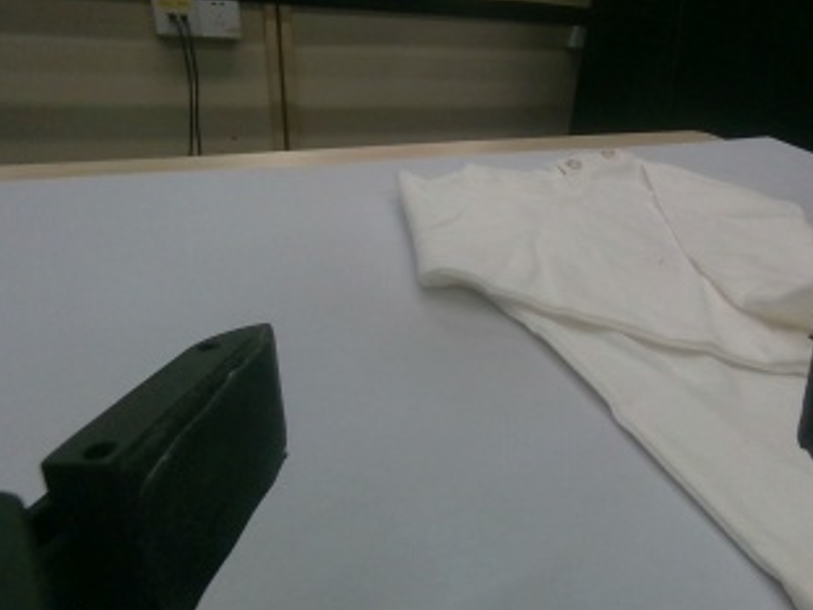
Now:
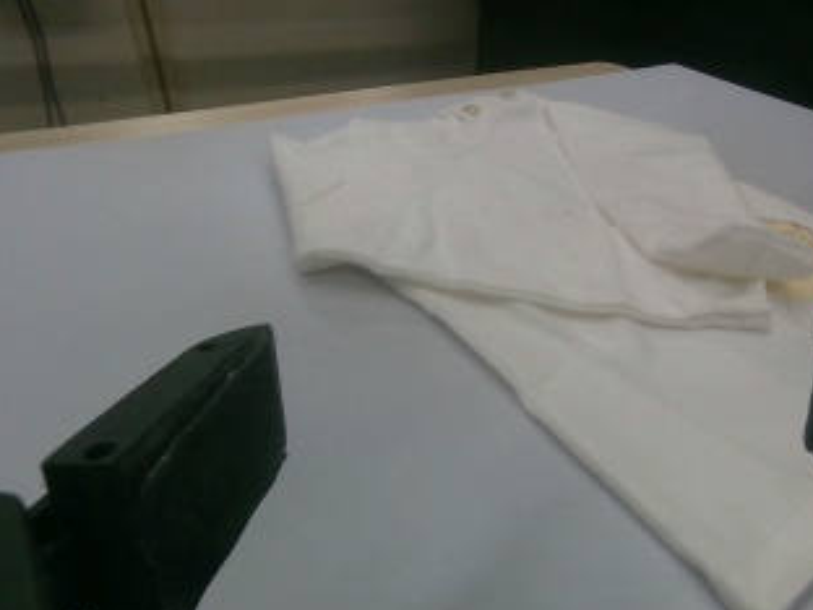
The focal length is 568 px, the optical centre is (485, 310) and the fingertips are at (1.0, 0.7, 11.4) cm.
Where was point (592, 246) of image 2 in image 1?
[683, 291]
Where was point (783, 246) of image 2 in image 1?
out of view
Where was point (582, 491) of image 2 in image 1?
[666, 497]
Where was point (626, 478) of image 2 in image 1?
[708, 491]
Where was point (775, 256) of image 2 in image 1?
out of view
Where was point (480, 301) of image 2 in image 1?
[580, 327]
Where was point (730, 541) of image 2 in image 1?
[807, 556]
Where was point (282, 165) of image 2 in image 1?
[409, 197]
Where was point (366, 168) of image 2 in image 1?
[479, 205]
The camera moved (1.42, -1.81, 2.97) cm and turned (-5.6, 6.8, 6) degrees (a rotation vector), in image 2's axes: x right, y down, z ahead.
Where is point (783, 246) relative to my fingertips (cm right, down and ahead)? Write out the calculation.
In image 1: out of view, so can't triangulate
Estimated depth ≈ 26.7 cm
Right of the camera = (x - centre x) × depth / focal length = (783 - 485) × 26.7 / 568 = 14.0 cm
Down from the camera = (y - centre y) × depth / focal length = (246 - 310) × 26.7 / 568 = -3.0 cm
Offset = (right, down, depth) - fingertips = (14.0, -3.0, 26.7) - (1.0, 0.7, 11.4) = (13.0, -3.7, 15.3) cm
Between the fingers? no
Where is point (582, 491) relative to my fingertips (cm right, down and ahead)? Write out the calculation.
In image 1: (666, 497)
Lens distortion: small
Without the rotation = (666, 497) rotated by (5.6, -6.8, -6) degrees = (605, 417)
Disparity in y = 417 - 491 = -74 px
Pixels from centre = 417 - 310 = 107 px
Depth = (focal length × move down - pixels from centre × move ahead) / disparity = (568 × (-1.81) - 107 × 2.97) / (-74) = (-1028.08 - 317.79) / (-74) = -1345.87 / (-74) = 18.2 cm
Right of the camera = (x - centre x) × depth / focal length = (582 - 485) × 18.2 / 568 = 3.1 cm
Down from the camera = (y - centre y) × depth / focal length = (491 - 310) × 18.2 / 568 = 5.8 cm
Offset = (right, down, depth) - fingertips = (3.1, 5.8, 18.2) - (1.0, 0.7, 11.4) = (2.1, 5.1, 6.8) cm
Between the fingers? no
